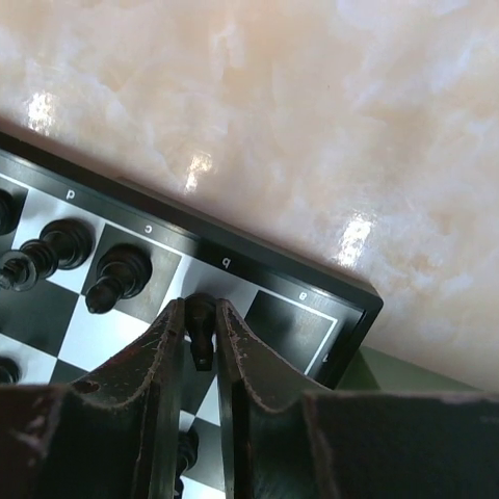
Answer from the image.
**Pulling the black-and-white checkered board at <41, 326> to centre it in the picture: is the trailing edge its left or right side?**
left

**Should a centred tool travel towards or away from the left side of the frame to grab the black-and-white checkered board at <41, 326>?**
towards

